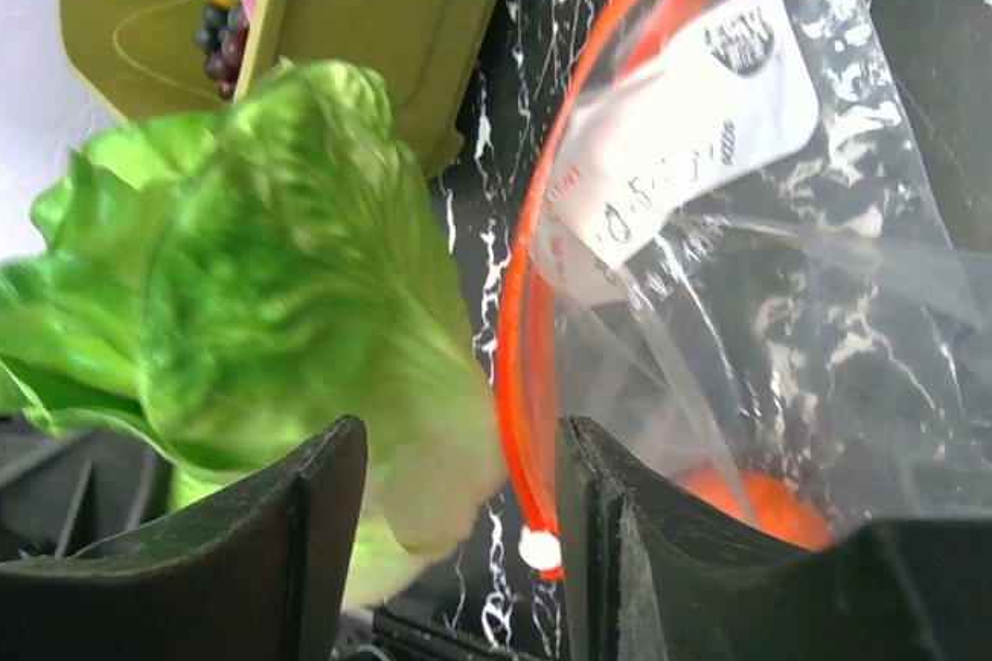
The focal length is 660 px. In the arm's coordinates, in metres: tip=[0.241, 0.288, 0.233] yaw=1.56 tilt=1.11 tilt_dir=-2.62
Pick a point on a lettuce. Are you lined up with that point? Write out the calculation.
Lettuce: at (230, 309)
Where the gripper would land if lowered straight down: (808, 391)
Gap right in the picture ≈ -0.025 m
Gap up in the picture ≈ 0.027 m
Picture right, in the arm's axes = (cos(yaw), sin(yaw)) = (cos(1.56), sin(1.56)) = (0.011, 1.000)
Picture up, in the arm's axes = (-sin(yaw), cos(yaw)) = (-1.000, 0.011)
Move = gap right × picture right + gap up × picture up = -0.025 × (0.011, 1.000) + 0.027 × (-1.000, 0.011) = (-0.027, -0.025) m
Goal = tip + move = (0.241, 0.288) + (-0.027, -0.025) = (0.214, 0.263) m
Distance to move = √((-0.027)² + (-0.025)²) = 0.037 m
Lined up (within 0.02 m)? 0.037 ≥ 0.02, so no
